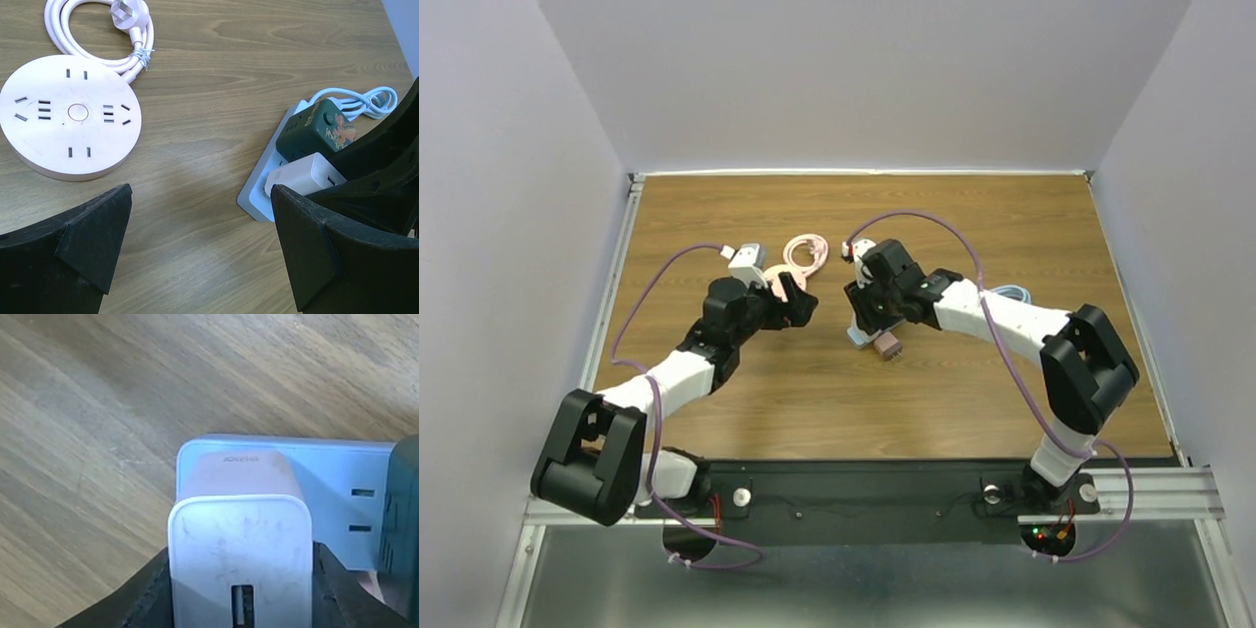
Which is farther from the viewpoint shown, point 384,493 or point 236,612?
point 384,493

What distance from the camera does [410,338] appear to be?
19.5 cm

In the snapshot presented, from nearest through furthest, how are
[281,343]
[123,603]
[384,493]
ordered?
[123,603]
[384,493]
[281,343]

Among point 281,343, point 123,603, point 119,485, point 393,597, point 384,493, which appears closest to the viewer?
point 123,603

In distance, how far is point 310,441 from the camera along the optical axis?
0.613ft

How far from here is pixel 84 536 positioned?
0.762 feet

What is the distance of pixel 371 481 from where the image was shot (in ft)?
0.589

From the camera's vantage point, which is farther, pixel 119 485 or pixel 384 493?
pixel 119 485

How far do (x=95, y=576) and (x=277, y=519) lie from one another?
13.8 centimetres

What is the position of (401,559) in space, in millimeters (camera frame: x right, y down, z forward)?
(52, 24, 143)

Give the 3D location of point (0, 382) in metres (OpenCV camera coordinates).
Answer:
(-0.082, -0.035, 0.226)

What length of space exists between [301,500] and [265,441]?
2.86 inches

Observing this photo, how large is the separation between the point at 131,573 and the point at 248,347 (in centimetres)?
10.5

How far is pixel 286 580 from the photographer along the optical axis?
119 mm

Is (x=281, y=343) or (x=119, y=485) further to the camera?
(x=119, y=485)

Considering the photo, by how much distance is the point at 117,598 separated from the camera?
10.6cm

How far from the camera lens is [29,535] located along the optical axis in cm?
23.7

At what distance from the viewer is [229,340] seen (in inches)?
8.14

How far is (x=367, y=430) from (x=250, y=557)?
4.12 inches

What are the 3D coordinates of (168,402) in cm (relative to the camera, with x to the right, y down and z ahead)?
(-1.5, -2.6, 21.5)

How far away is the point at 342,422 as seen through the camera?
205 mm

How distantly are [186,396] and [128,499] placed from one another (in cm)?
4.9
